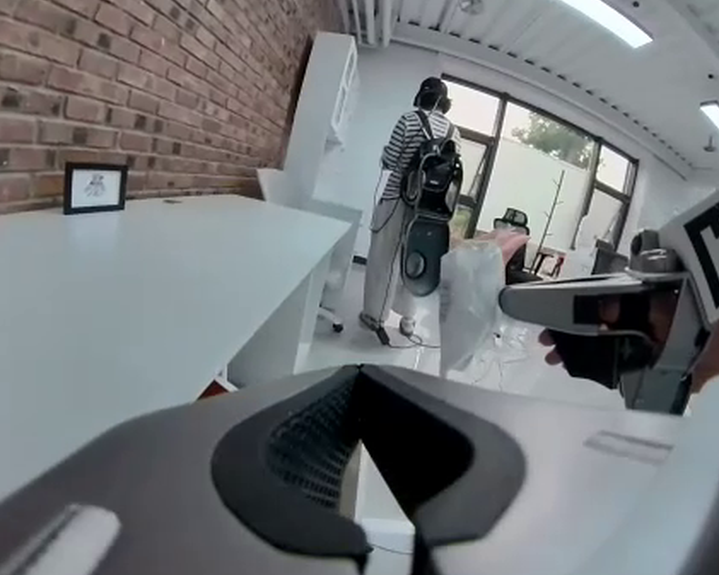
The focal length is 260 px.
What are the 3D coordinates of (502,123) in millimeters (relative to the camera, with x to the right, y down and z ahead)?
(1899, -2081, 2691)

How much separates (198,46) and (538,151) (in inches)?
154.29

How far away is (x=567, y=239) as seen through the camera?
10.542ft

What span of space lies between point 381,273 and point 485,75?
2928 millimetres

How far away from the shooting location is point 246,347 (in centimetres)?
98.9

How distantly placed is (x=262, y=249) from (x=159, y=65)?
0.673 m

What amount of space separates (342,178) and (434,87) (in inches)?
66.85

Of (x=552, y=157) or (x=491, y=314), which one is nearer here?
(x=491, y=314)

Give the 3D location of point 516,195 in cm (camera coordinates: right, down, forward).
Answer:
(213.8, -119.0, 302.8)

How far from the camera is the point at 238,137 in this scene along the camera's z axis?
1.043 meters

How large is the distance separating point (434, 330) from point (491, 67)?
3.078 m

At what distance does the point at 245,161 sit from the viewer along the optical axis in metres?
1.185

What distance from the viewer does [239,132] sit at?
103.5cm

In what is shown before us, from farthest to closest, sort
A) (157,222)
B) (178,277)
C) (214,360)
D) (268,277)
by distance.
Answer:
(157,222) → (268,277) → (178,277) → (214,360)

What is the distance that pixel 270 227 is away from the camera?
0.704 metres

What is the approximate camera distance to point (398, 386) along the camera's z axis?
9.5 centimetres

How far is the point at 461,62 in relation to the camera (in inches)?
89.16

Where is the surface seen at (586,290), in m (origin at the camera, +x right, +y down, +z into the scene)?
(0.144, 0.007, 0.136)

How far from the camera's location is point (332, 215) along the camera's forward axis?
1.667 m

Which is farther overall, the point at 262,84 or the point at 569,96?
the point at 569,96

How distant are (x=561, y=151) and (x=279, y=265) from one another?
423.3 centimetres

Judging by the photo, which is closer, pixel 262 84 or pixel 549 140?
pixel 262 84

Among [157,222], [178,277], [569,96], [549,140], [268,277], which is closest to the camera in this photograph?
[178,277]
